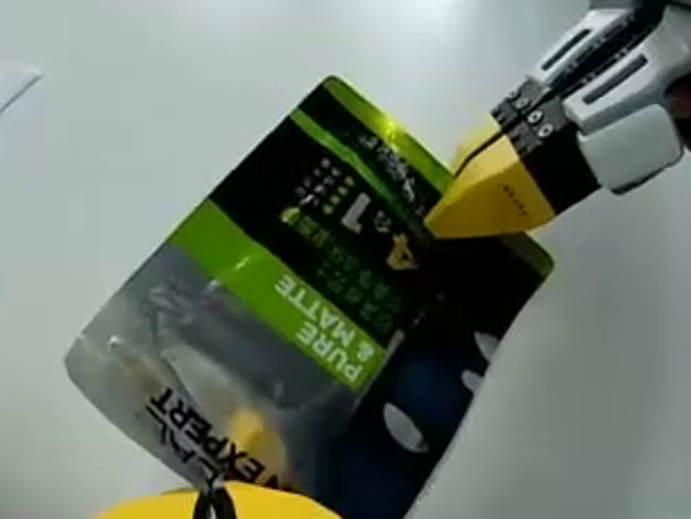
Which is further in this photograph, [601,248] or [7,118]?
[7,118]

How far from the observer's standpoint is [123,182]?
0.744 ft

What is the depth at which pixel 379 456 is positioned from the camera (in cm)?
15.1

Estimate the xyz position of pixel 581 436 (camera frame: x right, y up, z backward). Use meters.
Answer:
(0.105, -0.071, -0.177)

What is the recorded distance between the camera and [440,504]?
159 millimetres

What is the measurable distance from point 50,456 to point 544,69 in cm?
24.4

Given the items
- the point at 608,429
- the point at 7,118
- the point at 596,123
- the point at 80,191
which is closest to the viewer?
the point at 596,123

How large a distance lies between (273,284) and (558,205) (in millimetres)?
94

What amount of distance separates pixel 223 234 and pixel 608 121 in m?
0.122

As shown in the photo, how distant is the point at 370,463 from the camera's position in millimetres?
149

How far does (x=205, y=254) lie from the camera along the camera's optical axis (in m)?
0.137

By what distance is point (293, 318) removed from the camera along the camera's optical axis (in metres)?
0.144

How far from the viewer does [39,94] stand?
0.883ft

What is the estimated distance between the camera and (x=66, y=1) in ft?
1.155

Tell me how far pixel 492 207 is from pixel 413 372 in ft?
0.201

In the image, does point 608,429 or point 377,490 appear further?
point 608,429

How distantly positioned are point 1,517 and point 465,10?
1.474ft

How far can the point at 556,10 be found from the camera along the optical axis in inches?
15.07

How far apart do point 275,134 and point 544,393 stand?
0.149 m

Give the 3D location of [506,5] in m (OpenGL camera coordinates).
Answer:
(0.158, 0.221, -0.371)

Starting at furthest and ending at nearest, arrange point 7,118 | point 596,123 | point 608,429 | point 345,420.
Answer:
point 7,118
point 608,429
point 345,420
point 596,123

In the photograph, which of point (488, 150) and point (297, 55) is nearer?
point (488, 150)

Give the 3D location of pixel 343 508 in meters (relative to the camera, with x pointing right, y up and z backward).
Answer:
(0.003, -0.079, -0.140)
